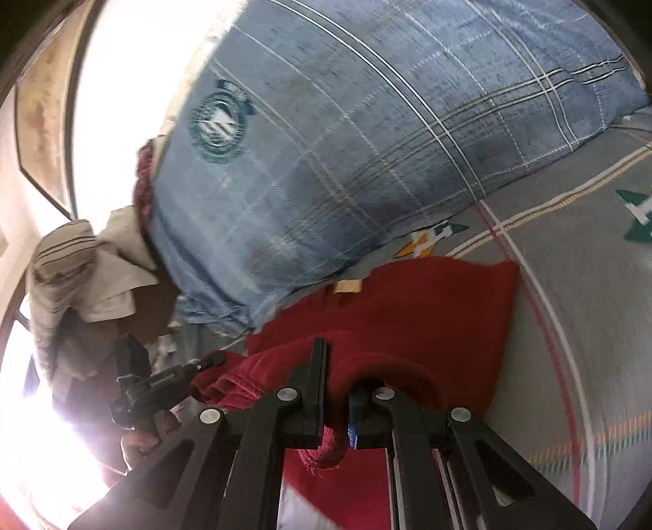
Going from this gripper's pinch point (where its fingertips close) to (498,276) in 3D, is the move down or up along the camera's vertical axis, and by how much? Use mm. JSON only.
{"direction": "up", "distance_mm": 40}

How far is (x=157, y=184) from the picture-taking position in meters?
0.508

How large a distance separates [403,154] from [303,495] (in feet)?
1.206

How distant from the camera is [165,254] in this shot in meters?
0.631

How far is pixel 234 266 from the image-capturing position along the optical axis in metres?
0.503

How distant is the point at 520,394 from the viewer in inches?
3.65

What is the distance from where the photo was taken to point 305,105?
10.95 inches

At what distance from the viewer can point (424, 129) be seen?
0.800 ft

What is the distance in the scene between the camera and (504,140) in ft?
0.670

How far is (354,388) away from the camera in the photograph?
84 mm

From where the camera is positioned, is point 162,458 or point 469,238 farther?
point 469,238

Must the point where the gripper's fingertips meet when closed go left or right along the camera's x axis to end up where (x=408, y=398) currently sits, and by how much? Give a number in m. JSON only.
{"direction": "right", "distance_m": 0.024}

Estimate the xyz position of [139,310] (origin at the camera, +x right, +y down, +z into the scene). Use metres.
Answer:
(-0.584, 0.089, 0.601)

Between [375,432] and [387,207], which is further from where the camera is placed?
[387,207]

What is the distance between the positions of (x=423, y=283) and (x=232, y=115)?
1.305ft

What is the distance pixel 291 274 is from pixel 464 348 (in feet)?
1.123

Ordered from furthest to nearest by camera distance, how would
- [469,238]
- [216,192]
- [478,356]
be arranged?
[216,192] → [469,238] → [478,356]

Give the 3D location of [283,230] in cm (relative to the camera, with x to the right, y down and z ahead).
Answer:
(-7.9, -8.4, 40.5)

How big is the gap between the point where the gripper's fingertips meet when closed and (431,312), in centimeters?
8.3

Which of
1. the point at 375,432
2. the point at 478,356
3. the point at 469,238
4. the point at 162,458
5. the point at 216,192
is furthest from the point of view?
the point at 216,192

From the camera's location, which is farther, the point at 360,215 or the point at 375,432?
the point at 360,215

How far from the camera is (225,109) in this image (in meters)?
0.331

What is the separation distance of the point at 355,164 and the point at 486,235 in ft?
0.630

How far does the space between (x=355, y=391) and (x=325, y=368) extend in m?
0.015

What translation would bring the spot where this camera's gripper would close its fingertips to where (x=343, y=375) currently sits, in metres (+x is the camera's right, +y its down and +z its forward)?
(0.003, -0.003, -0.044)

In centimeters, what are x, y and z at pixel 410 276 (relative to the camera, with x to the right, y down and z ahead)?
(6.8, -0.4, 20.9)

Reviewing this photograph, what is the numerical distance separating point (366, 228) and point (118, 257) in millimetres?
750
